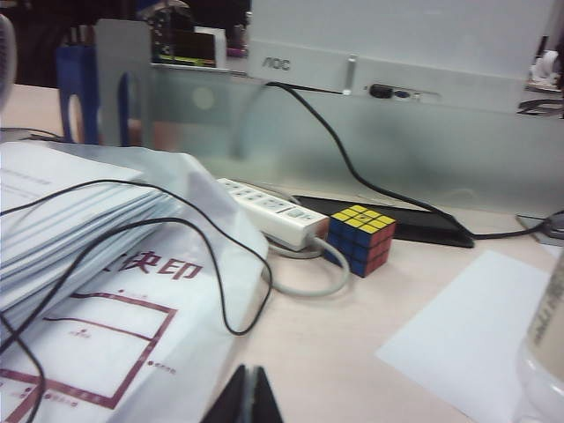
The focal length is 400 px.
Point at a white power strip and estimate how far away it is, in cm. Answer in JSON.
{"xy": [269, 210], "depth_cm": 49.5}
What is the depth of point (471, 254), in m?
0.534
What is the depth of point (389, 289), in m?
0.441
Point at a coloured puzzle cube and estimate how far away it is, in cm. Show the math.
Location: (363, 239)
Endpoints: (328, 231), (389, 249)
Size in pixels = sqrt((389 - 328)^2 + (249 - 231)^2) = 64 px
Actual size: about 7.5 cm
Distance from the camera = focal length * actual size / size in pixels = 400 * 7.5 / 64 = 46.9 cm
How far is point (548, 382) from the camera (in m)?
0.221
